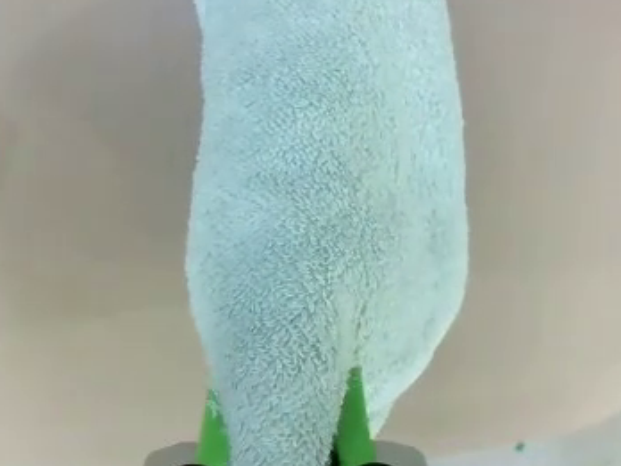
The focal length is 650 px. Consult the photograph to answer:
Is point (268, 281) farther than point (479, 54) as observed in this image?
No

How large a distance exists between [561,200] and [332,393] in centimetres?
20.9

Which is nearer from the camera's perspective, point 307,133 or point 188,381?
point 307,133

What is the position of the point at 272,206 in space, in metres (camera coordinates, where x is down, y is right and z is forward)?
(-0.005, -0.008, 0.133)

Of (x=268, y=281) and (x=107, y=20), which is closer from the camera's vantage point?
(x=268, y=281)

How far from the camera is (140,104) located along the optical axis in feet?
0.866

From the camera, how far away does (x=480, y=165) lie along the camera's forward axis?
280mm

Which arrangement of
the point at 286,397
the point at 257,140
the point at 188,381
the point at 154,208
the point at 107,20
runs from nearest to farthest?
the point at 286,397 < the point at 257,140 < the point at 107,20 < the point at 154,208 < the point at 188,381

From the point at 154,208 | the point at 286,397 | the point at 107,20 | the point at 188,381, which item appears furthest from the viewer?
the point at 188,381

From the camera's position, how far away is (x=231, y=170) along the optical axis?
0.458 feet

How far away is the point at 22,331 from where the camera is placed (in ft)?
0.946

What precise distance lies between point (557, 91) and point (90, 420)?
273mm

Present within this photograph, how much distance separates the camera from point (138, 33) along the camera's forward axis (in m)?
0.256

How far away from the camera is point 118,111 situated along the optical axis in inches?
10.40

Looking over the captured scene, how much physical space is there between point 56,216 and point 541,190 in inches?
8.67

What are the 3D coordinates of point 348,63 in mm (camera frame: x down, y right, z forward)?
(-41, 10, 155)

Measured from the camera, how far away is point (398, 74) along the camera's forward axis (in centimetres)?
16.8

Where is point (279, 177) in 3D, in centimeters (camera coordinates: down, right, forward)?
(-1.2, -0.7, 13.6)

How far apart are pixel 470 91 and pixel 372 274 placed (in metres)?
0.159

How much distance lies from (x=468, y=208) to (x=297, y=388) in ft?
0.626

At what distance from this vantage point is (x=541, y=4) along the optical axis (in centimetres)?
26.2

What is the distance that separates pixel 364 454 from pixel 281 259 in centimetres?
4.1

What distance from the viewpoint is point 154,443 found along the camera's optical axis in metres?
0.309
